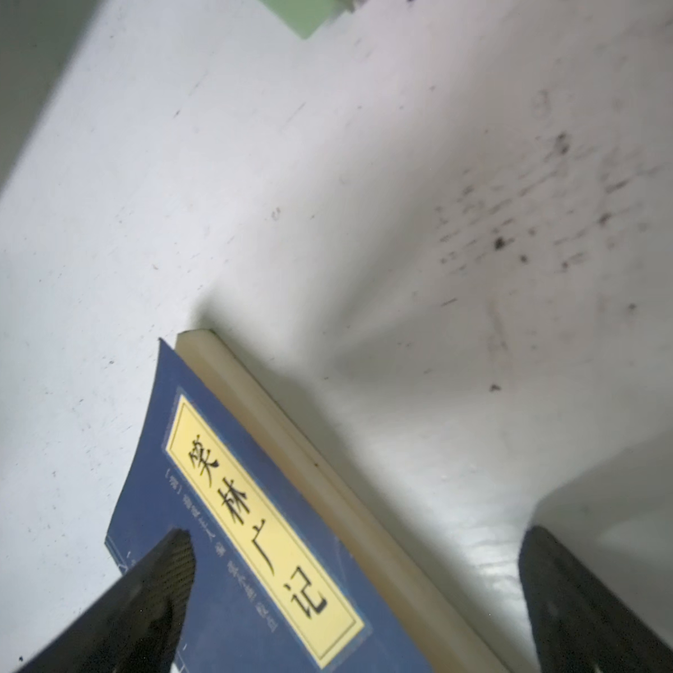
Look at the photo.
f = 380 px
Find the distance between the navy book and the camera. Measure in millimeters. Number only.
123

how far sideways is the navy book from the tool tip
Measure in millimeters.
left: 22

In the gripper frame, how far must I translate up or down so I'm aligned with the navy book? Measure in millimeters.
down: 43

